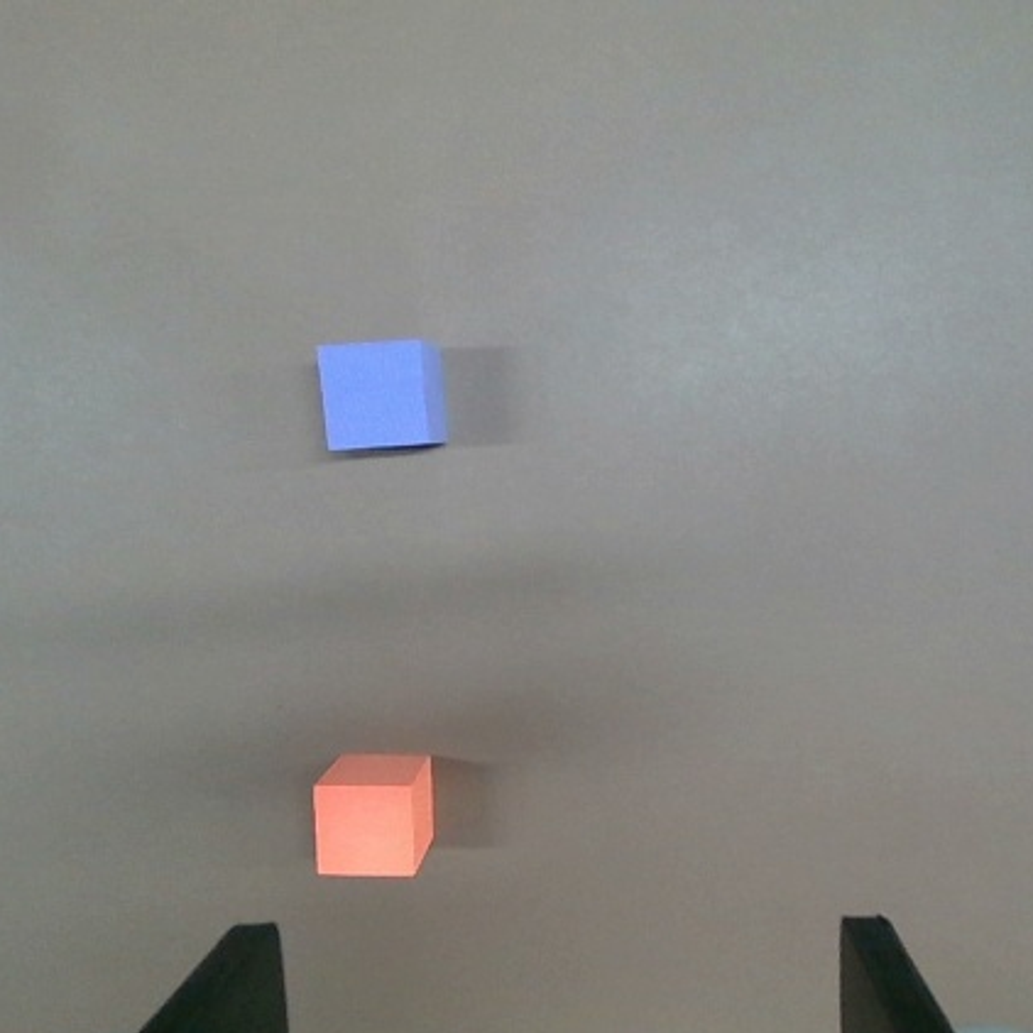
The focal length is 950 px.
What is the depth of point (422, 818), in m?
0.615
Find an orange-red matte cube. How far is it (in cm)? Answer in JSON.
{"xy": [373, 813], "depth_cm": 58.8}
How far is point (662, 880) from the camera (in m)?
0.657
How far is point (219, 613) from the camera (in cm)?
62.6
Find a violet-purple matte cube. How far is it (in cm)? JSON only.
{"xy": [380, 395], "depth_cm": 54.4}
